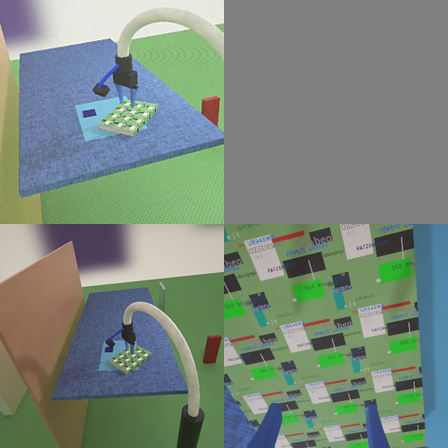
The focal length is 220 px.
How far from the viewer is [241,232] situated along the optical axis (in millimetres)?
123

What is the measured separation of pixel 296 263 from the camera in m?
0.130

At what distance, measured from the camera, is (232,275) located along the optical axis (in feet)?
0.442

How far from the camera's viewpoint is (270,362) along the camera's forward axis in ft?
0.543

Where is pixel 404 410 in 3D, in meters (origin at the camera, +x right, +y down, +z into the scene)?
(0.059, 0.064, 0.188)

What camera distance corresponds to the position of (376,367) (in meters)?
0.166

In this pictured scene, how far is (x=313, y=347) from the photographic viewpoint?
15.8 cm

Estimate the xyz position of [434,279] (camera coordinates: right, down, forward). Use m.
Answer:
(0.069, -0.040, 0.154)

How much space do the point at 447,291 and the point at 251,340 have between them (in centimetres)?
14.4

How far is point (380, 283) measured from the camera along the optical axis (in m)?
0.135

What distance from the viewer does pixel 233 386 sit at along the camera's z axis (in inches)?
6.99

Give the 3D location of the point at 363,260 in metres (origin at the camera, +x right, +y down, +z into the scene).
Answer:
(0.016, -0.043, 0.129)

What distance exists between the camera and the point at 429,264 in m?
0.150
